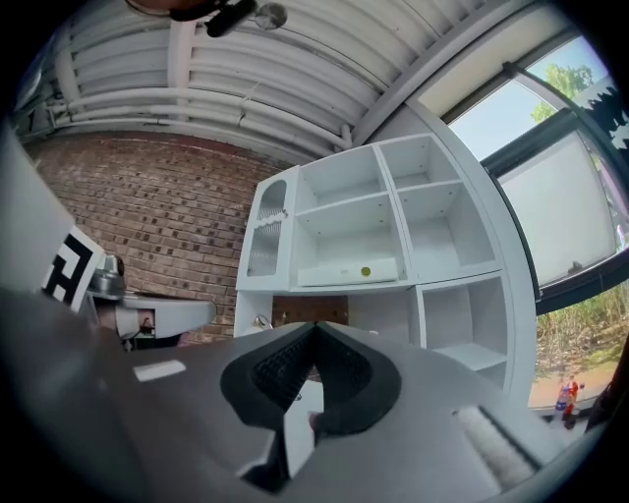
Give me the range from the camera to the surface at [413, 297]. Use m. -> 0.381 m
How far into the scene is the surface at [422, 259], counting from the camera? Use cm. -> 55.7 cm
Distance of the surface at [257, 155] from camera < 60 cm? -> nope
